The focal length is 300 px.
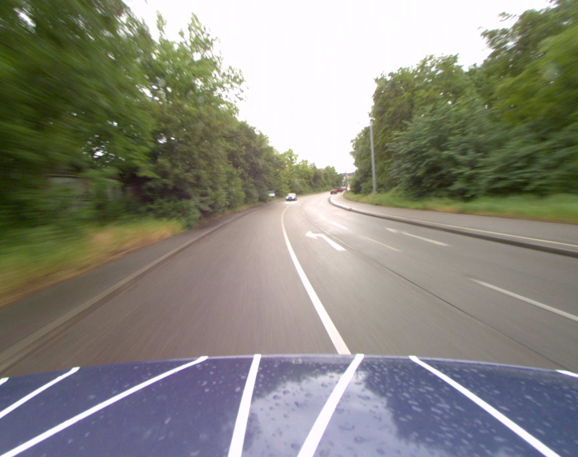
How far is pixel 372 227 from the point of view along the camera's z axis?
50.0 feet

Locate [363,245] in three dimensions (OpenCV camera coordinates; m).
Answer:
(2.38, 0.51, 10.46)

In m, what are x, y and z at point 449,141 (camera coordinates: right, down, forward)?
(11.35, -6.33, 22.72)

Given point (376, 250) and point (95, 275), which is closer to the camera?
point (95, 275)

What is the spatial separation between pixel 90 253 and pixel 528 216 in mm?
14953

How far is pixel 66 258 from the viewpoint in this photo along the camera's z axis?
236 inches

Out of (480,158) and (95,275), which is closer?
(95,275)

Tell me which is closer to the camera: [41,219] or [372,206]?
[41,219]

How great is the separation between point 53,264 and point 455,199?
2317 cm

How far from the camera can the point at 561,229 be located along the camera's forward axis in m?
10.5

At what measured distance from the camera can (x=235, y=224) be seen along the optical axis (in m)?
17.9

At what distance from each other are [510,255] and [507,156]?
11.2 meters

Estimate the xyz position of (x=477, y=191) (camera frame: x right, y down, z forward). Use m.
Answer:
(10.61, -2.17, 18.47)

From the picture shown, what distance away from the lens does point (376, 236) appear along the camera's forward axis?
12.2 meters

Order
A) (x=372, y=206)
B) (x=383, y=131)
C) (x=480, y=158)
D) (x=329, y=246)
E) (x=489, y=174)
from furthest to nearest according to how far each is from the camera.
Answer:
(x=383, y=131)
(x=372, y=206)
(x=480, y=158)
(x=489, y=174)
(x=329, y=246)

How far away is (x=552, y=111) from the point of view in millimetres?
21717

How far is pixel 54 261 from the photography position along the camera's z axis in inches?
213

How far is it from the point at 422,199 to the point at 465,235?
527 inches

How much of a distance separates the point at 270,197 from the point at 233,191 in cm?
3123

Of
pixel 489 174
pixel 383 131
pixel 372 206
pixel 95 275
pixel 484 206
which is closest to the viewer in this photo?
pixel 95 275

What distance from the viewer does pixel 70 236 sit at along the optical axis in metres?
7.17

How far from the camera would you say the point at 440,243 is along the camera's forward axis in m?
10.2

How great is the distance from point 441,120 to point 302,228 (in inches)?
553
